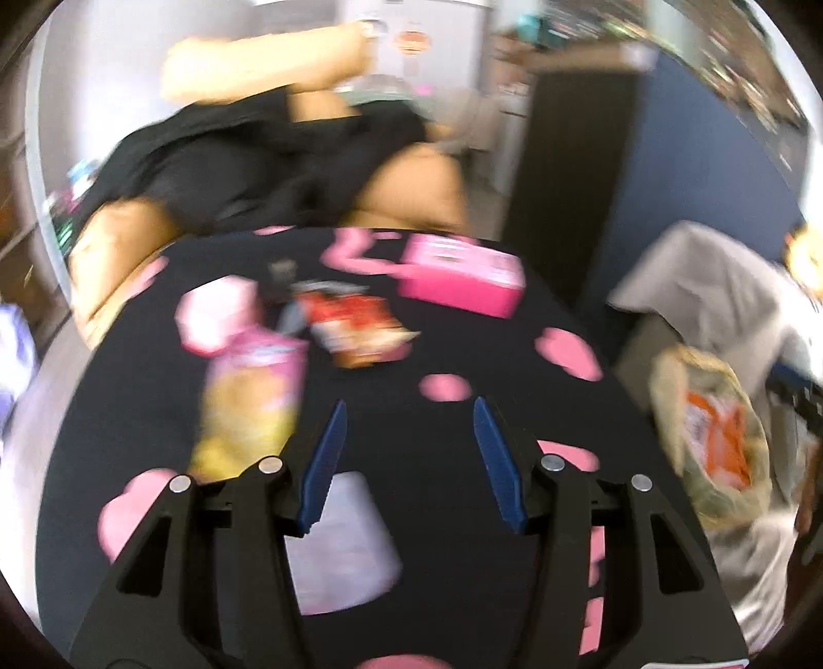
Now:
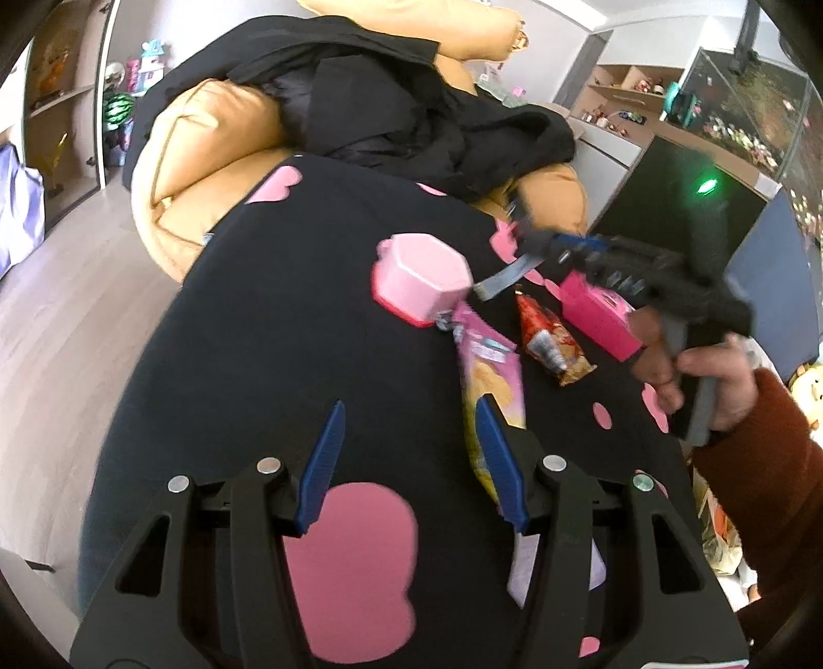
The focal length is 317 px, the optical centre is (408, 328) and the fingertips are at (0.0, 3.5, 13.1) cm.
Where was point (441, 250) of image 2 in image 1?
[230, 285]
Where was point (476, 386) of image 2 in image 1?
[231, 393]
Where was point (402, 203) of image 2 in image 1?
[231, 254]
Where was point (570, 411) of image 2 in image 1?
[400, 391]
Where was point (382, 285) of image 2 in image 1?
[190, 332]
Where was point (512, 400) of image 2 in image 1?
[284, 394]
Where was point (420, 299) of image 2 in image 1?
[210, 333]
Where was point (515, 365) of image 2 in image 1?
[298, 361]
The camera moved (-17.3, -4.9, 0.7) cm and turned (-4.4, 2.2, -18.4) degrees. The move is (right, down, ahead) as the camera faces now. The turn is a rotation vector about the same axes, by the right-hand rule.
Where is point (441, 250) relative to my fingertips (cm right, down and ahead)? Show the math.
Match in image 1: (230, 285)
Lens distortion: too large to triangulate
Depth ≈ 22.8 cm
Right of the camera ≈ 2.5 cm
Down from the camera ≈ -5.8 cm
Offset = (right, down, depth) - fingertips = (2.5, -5.8, 22.8) - (0.0, 3.5, 13.1) = (2.5, -9.3, 9.7) cm
If I closed now, would that point be between the fingertips? no
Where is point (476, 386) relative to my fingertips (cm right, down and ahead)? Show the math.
Match in image 1: (231, 393)
Lens distortion: too large to triangulate
Depth ≈ 17.7 cm
Right of the camera = (x - centre x) × depth / focal length = (476 - 408) × 17.7 / 317 = 3.8 cm
Down from the camera = (y - centre y) × depth / focal length = (386 - 328) × 17.7 / 317 = 3.2 cm
Offset = (right, down, depth) - fingertips = (3.8, 3.2, 17.7) - (0.0, 3.5, 13.1) = (3.8, -0.3, 4.6) cm
If I closed now, would that point be between the fingertips? no
